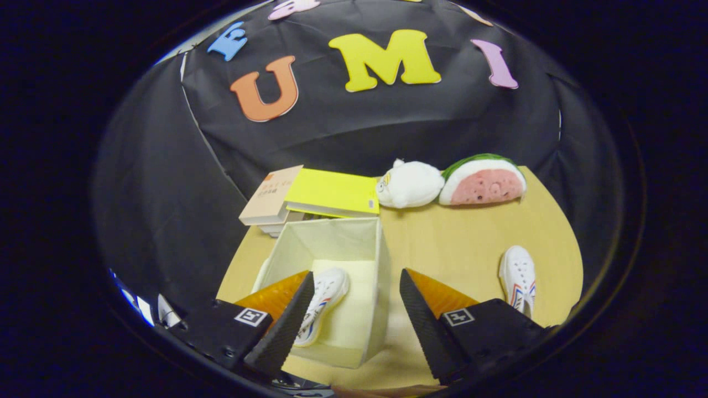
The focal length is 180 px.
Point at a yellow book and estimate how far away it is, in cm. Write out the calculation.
Position in the image: (330, 194)
Edges: (290, 188), (378, 200)
Size in the image = sqrt((378 - 290)^2 + (200 - 188)^2) = 89 px
Physical size: about 25.5 cm
Depth = focal length * physical size / size in the image = 180 * 25.5 / 89 = 51.6 cm
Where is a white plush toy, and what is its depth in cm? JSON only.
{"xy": [409, 187], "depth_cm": 44.7}
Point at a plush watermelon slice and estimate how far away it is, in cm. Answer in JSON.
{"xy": [485, 180], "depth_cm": 37.9}
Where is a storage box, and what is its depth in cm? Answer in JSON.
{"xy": [321, 245], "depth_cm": 38.3}
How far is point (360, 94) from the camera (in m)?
0.510
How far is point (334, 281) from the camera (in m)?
0.321
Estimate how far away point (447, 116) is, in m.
0.537
